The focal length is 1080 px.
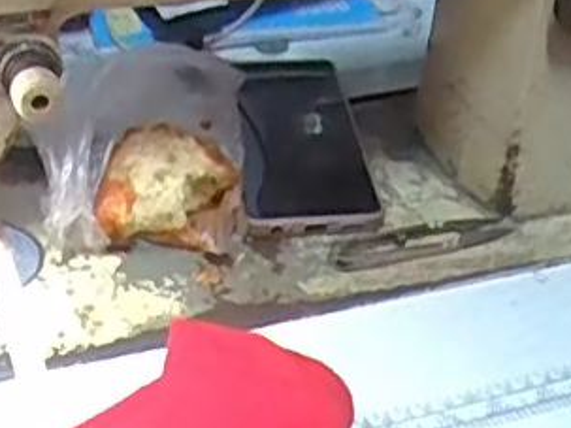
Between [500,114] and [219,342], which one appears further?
[500,114]

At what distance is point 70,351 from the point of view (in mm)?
482

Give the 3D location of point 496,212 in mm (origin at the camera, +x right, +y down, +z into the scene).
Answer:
(111, -1, 569)

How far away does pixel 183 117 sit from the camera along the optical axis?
1.915 ft

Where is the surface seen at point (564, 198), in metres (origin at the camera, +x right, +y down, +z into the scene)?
(0.148, -0.008, 0.577)

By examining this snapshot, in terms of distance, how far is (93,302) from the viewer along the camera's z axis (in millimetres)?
507

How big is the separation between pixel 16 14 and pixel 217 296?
16.9 cm

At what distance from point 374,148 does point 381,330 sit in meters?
0.148

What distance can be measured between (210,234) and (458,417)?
0.504 feet

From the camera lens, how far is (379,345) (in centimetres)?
50.4

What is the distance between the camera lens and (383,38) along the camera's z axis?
0.730 meters

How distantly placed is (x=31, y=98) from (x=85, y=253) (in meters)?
0.134

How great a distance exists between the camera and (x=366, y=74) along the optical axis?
73.8cm

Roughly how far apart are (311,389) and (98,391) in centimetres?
10.3

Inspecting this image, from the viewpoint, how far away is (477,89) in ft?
1.868

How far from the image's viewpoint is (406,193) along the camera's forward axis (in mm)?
587

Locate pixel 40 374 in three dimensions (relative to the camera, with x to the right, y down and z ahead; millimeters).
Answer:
(-108, 71, 470)

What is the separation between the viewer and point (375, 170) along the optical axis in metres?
0.604

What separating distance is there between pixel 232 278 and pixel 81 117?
0.107 meters

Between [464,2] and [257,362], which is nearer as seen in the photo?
[257,362]

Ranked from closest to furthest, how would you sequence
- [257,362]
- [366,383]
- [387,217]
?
[257,362]
[366,383]
[387,217]

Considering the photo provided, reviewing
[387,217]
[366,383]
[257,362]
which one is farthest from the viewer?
[387,217]
